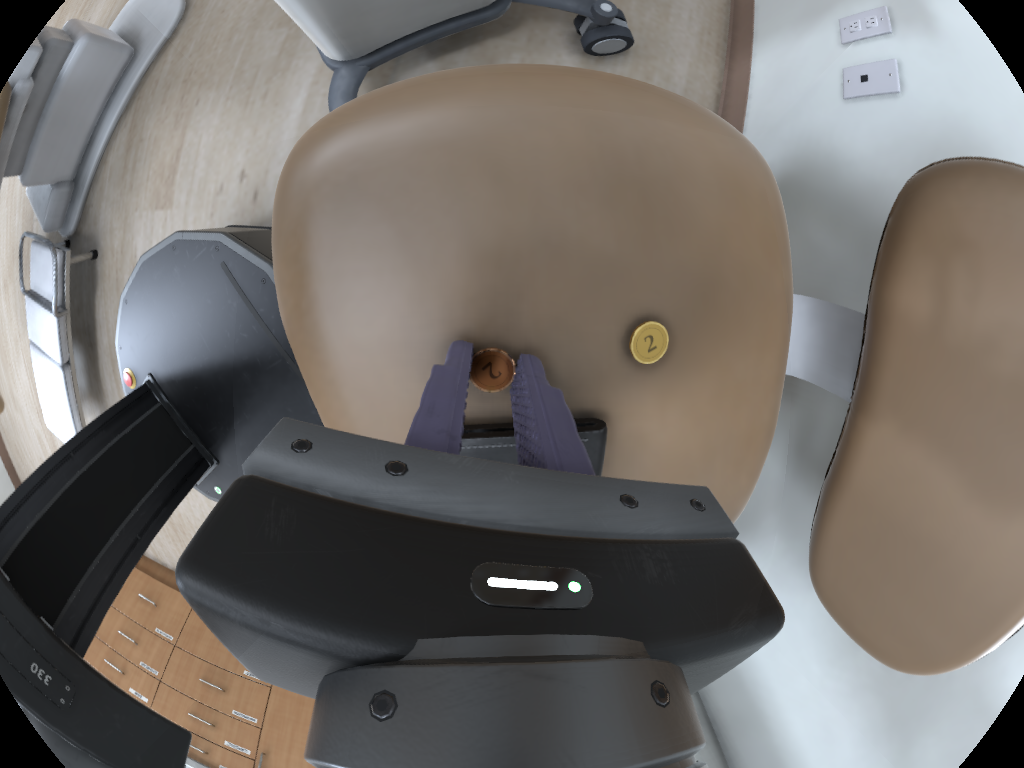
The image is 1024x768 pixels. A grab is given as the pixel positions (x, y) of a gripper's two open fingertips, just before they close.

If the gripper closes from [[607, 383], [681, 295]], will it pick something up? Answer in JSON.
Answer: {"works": true}

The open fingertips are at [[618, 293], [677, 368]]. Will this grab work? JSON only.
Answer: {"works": true}

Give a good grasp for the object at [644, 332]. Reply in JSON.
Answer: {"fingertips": [[621, 370], [668, 307]]}

